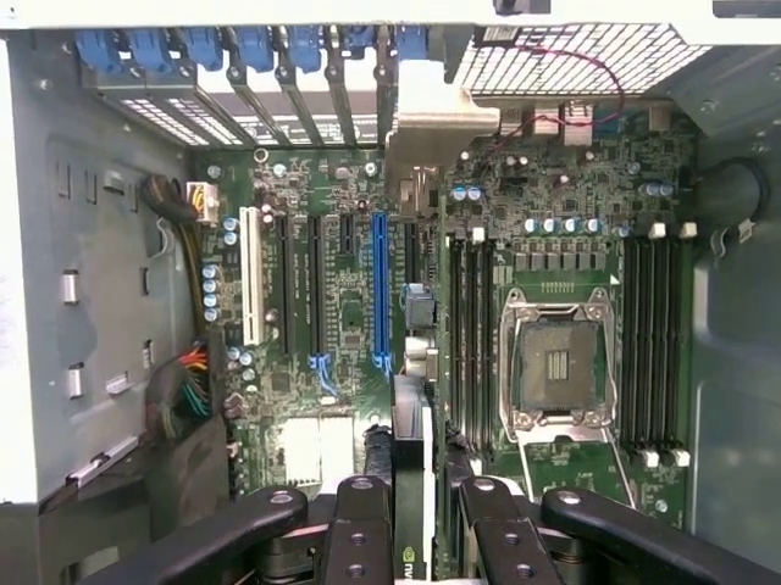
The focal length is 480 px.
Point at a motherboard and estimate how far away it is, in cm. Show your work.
Pixel: (549, 246)
Endpoints: (207, 311), (690, 317)
Span in pixels = √((690 − 207)² + (317 − 311)²) = 483 px
Physical span ≈ 31.6 cm
Distance = focal length × physical span / span in pixels = 480 × 31.6 / 483 = 31.4 cm
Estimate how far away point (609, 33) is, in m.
0.197
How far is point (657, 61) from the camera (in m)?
0.226
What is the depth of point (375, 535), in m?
0.084
